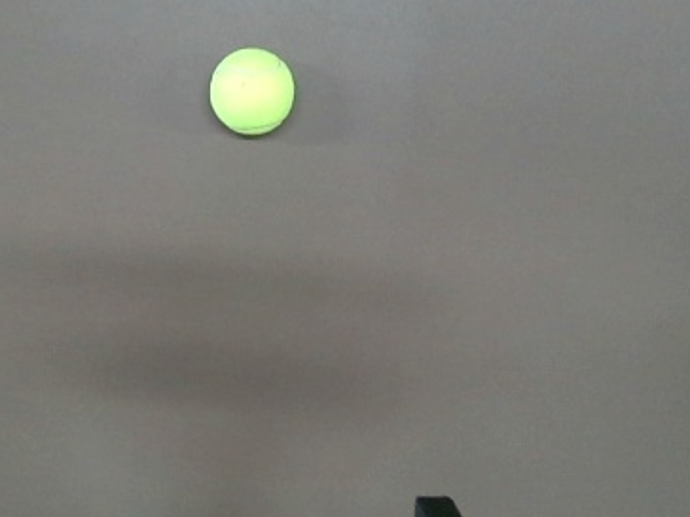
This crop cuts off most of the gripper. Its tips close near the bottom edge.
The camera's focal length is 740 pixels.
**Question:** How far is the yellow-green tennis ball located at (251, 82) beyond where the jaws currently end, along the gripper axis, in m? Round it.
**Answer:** Roughly 0.41 m

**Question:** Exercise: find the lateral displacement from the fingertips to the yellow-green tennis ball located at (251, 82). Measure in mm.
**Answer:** Right: 13 mm

